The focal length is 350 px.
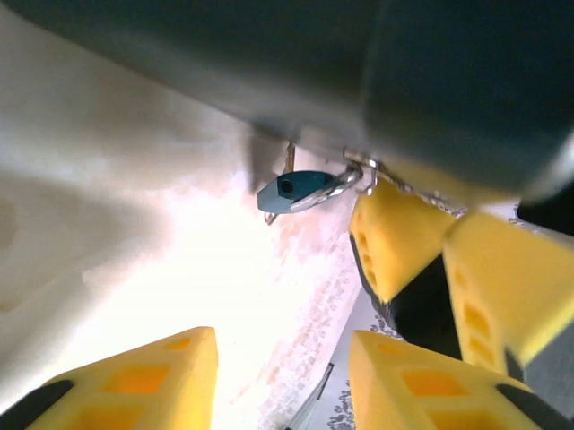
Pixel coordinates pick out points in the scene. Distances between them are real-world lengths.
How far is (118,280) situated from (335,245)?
0.230 m

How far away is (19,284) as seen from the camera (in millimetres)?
72

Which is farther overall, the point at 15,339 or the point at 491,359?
the point at 491,359

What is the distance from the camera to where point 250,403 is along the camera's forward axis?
26.7 cm

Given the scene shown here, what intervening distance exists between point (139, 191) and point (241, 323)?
0.117m

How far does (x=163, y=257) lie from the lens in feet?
0.362

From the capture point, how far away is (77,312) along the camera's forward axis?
89mm

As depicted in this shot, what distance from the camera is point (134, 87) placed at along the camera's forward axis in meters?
0.078

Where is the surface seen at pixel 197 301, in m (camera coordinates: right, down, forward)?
(-0.033, 0.033, 0.140)

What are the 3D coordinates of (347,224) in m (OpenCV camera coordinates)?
(0.059, 0.006, 0.316)

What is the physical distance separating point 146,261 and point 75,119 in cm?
4.7

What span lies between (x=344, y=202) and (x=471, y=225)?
0.580 feet

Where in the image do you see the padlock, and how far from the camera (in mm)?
(291, 190), 114 mm

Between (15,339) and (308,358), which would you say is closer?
(15,339)

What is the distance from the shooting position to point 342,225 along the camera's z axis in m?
0.300

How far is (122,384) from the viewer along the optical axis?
0.070m

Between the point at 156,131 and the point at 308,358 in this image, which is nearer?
the point at 156,131

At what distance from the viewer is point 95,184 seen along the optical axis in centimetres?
7.9
